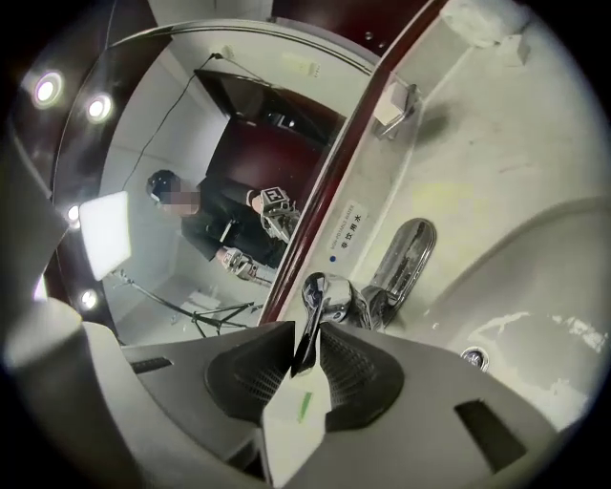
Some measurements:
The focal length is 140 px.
Range to the surface at x=278, y=154? Use a full sentence. -> The surface at x=278, y=154 is at a depth of 123.8 cm.
The surface at x=428, y=289 nearer to the lens than the surface at x=371, y=203? (yes/no) -> yes
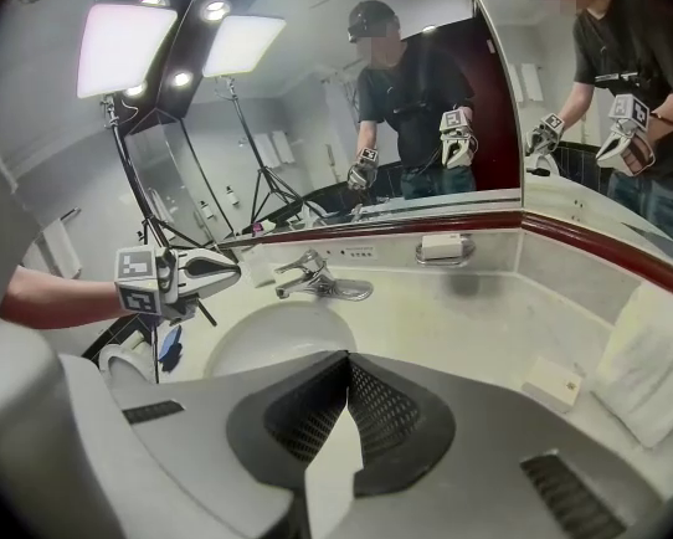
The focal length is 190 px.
Range to the surface at x=247, y=93? Use a full sentence. -> The surface at x=247, y=93 is at a depth of 132.6 cm.
The surface at x=492, y=140 nearer to the lens than the surface at x=217, y=179? (yes/no) -> yes
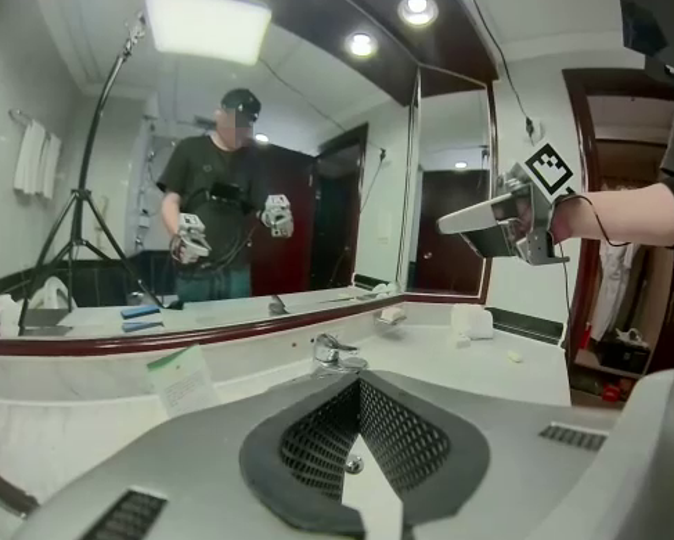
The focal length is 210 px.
Range to the surface at x=334, y=103? Use a full sentence. -> The surface at x=334, y=103 is at a depth of 131.9 cm.
The surface at x=527, y=147 nearer to the lens than the surface at x=361, y=133? (yes/no) -> yes
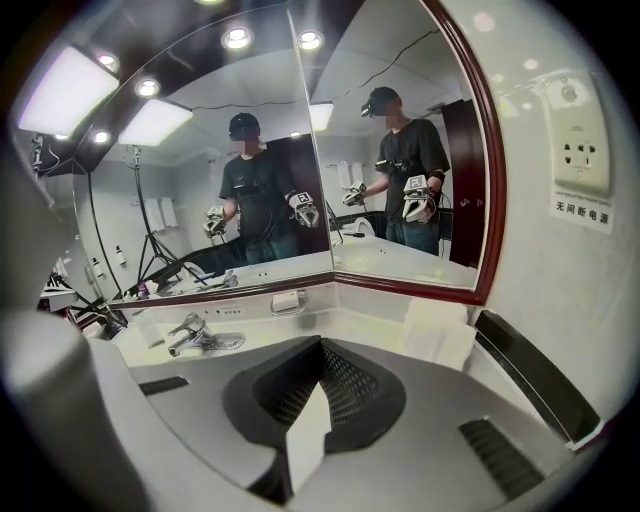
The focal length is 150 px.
Range to the surface at x=332, y=341? Use a full sentence. -> The surface at x=332, y=341 is at a depth of 9.8 cm.
The surface at x=357, y=141 nearer to the lens than the surface at x=190, y=296? (yes/no) -> no
